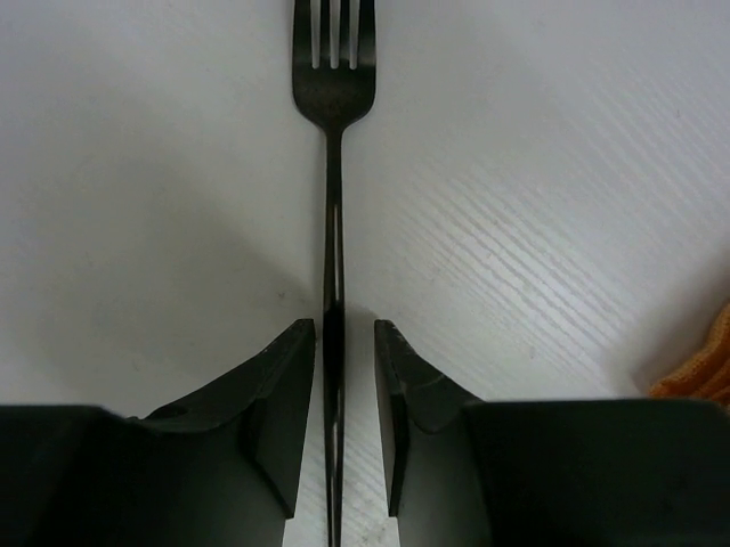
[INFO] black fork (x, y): column 333, row 103
